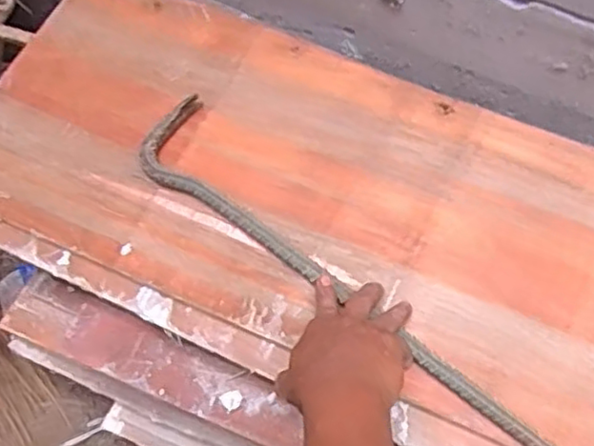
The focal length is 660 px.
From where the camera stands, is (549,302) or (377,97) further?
(377,97)

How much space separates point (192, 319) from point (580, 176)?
0.40m

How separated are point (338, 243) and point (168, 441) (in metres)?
0.32

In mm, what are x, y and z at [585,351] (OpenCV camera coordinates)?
(254, 112, 554)

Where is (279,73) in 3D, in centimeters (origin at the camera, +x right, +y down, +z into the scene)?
(-1.6, -15.5, 71.9)

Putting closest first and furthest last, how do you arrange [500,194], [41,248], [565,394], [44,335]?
[565,394], [500,194], [41,248], [44,335]

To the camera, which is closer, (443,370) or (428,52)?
(443,370)

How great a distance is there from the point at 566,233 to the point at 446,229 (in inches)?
4.38

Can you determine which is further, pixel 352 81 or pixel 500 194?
pixel 352 81

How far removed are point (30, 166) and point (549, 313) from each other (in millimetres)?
534

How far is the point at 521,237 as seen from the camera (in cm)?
60.0

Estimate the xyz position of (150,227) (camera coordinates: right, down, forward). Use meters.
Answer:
(-0.140, 0.006, 0.663)

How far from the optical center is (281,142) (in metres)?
0.68

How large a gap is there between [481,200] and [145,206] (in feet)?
1.07

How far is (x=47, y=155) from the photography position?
0.72 meters

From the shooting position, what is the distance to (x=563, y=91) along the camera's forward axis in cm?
64.6

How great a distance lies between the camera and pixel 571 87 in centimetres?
63.6

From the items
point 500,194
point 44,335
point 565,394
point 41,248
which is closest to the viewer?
point 565,394

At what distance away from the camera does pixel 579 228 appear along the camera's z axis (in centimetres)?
59.7

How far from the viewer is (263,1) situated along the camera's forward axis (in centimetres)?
78.6

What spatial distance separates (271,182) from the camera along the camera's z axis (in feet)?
2.18

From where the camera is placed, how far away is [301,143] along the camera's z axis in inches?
26.69

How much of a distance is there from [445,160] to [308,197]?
0.14 meters
